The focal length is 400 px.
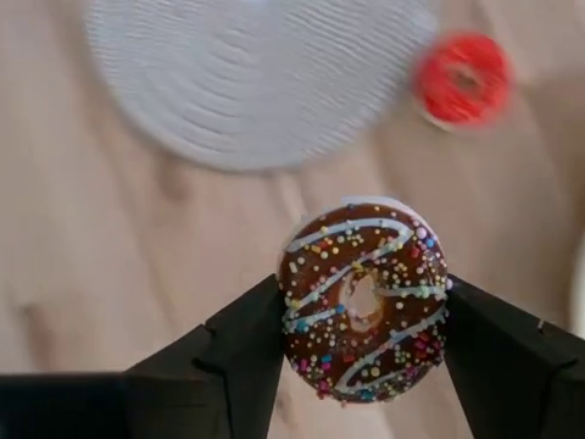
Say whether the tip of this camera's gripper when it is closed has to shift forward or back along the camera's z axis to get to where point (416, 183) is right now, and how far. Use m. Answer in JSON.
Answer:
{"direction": "forward", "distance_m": 0.101}

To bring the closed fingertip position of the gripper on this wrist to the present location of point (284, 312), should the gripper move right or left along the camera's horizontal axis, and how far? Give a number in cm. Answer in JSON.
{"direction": "left", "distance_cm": 2.2}

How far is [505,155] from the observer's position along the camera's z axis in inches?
7.95

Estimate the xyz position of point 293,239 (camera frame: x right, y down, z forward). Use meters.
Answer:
(0.000, 0.005, 0.098)

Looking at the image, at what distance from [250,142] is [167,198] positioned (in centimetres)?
5.9

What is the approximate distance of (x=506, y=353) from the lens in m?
0.07

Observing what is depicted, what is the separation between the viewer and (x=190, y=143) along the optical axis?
0.23m

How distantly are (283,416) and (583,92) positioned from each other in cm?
24.4

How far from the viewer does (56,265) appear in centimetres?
24.4

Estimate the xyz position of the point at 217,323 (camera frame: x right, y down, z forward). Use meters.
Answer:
(-0.014, 0.020, 0.076)

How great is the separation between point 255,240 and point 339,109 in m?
0.09

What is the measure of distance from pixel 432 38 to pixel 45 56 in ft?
0.75

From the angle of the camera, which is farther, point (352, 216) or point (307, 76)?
point (307, 76)

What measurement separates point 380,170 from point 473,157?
1.96 inches

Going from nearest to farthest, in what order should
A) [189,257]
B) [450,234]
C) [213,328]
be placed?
[213,328] < [450,234] < [189,257]

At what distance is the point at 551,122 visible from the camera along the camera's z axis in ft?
0.65

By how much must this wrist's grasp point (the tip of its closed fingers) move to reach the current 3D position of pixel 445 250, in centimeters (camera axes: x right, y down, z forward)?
(6.2, -0.2, 9.9)

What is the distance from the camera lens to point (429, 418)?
0.21 m

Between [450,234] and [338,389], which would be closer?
[338,389]

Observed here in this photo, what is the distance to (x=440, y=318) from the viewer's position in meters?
0.09

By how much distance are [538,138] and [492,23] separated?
67mm

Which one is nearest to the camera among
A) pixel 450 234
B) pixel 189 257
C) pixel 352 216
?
pixel 352 216

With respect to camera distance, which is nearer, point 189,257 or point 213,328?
point 213,328

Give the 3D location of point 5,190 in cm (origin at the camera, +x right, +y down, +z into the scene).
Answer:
(-17.2, -1.7, 25.3)

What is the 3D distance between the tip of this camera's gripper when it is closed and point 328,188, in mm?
115

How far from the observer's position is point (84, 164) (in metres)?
0.24

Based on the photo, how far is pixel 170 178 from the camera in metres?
0.23
